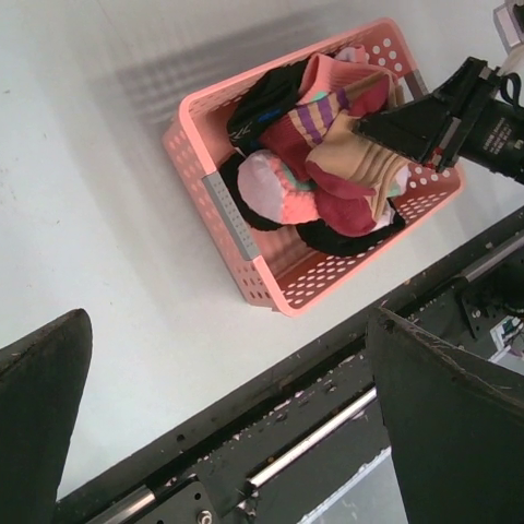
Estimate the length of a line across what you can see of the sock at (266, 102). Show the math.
True size ≈ 10.4 cm
Opposite edges: (234, 144), (300, 61)
Size in pixels = √((300 - 234)² + (144 - 61)²) = 106 px
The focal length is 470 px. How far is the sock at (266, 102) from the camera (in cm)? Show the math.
Depth = focal length · true size / size in pixels = 470 · 10.4 / 106 = 46.1 cm
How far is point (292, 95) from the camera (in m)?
0.444
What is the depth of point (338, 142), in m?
0.486
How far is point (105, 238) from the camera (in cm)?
42.7
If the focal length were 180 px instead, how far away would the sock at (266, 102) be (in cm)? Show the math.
Depth = focal length · true size / size in pixels = 180 · 10.4 / 106 = 17.7 cm
